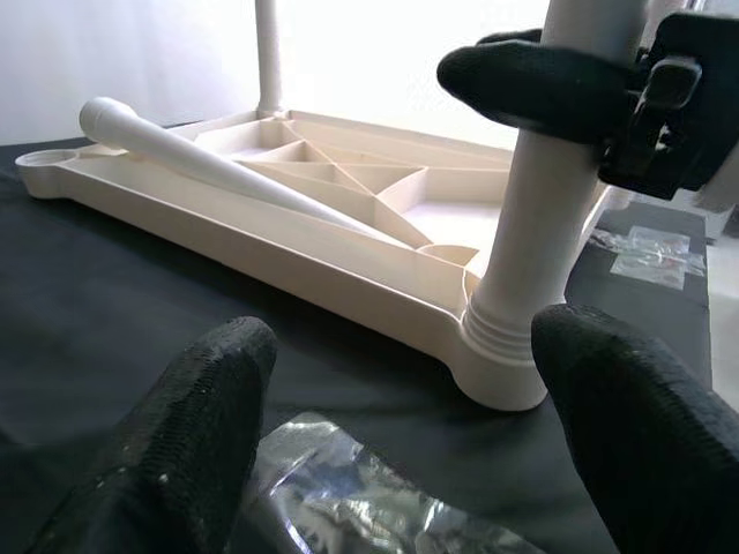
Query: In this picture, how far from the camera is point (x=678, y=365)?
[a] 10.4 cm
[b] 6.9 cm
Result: [b] 6.9 cm
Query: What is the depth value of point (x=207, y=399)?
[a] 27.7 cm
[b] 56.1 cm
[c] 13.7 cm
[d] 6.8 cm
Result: [d] 6.8 cm
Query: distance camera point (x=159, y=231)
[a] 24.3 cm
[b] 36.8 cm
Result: [b] 36.8 cm
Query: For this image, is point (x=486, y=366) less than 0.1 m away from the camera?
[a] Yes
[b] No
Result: [b] No
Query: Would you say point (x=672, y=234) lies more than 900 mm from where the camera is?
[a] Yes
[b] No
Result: [b] No
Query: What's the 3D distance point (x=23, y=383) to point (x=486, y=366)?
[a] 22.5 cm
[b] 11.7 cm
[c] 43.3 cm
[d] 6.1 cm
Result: [a] 22.5 cm
